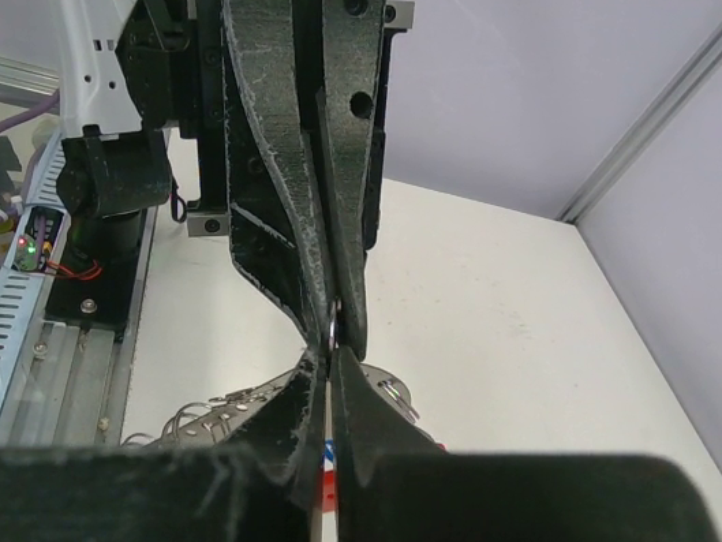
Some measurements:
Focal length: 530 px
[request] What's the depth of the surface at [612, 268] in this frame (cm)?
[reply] Roughly 91.2 cm
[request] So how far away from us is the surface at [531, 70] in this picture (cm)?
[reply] Roughly 80.7 cm
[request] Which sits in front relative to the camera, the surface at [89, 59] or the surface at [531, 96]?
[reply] The surface at [89, 59]
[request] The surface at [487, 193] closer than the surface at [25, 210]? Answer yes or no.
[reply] No
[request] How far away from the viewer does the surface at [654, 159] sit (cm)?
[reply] Roughly 88.0 cm
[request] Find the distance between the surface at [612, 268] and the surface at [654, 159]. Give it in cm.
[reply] Roughly 18.5 cm
